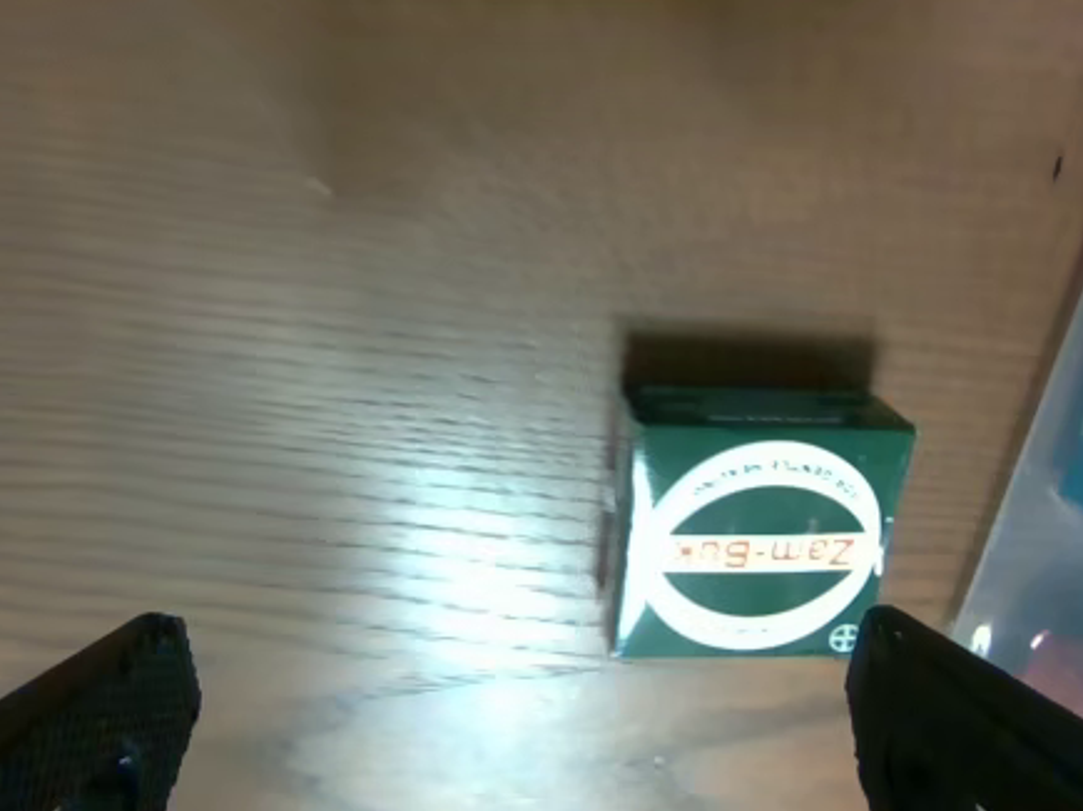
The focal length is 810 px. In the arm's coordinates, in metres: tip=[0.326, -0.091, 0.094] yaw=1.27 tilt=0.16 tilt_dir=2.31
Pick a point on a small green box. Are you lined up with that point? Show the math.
Small green box: at (758, 468)
Going straight down, the gripper lands at: (460, 375)
Gap right in the image ~ 0.064 m
Gap up in the image ~ -0.015 m
Image right, in the arm's axes = (cos(yaw), sin(yaw)) = (cos(1.27), sin(1.27)) = (0.296, 0.955)
Image up, in the arm's axes = (-sin(yaw), cos(yaw)) = (-0.955, 0.296)
Move = gap right * image right + gap up * image up = 0.064 * (0.296, 0.955) + (-0.015) * (-0.955, 0.296) = (0.033, 0.057) m
Target = tip + move = (0.326, -0.091) + (0.033, 0.057) = (0.359, -0.034) m
Length of the move = sqrt(0.033**2 + 0.057**2) = 0.066 m
Lined up (within 0.02 m)? 0.066 >= 0.02, so no
